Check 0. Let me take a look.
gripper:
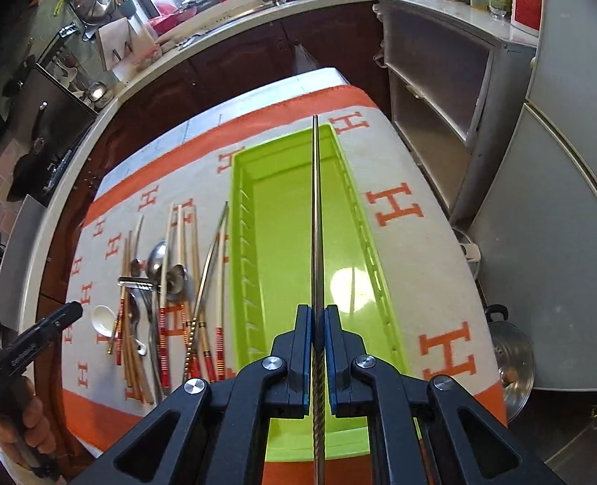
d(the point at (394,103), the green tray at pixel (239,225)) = 1069 mm
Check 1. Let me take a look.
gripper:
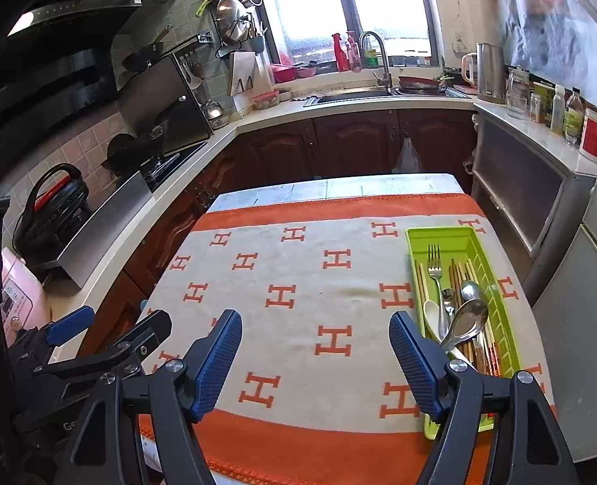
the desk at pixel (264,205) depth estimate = 621 mm
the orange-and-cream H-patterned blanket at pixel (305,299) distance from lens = 372 mm
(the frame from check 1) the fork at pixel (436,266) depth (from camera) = 342 mm
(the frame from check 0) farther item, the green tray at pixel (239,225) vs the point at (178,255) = the point at (178,255)
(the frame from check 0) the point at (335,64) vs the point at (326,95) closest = the point at (326,95)
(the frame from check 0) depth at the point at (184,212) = 327 mm
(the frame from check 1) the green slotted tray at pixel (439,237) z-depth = 356 mm
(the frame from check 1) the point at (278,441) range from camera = 219 mm
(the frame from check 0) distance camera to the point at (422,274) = 198 mm
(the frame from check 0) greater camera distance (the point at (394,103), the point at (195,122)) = the point at (394,103)
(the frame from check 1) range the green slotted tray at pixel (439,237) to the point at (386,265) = 100 mm
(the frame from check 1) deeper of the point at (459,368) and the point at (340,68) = the point at (340,68)
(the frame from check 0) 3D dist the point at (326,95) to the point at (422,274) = 325 mm
